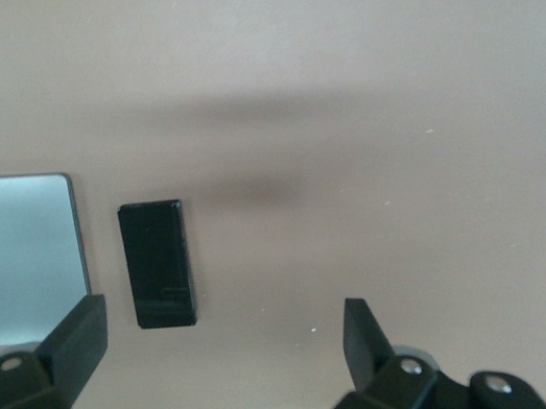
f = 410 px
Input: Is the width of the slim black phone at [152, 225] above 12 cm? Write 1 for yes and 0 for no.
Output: 0
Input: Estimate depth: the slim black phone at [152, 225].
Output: The slim black phone at [152, 225] sits about 461 mm away.
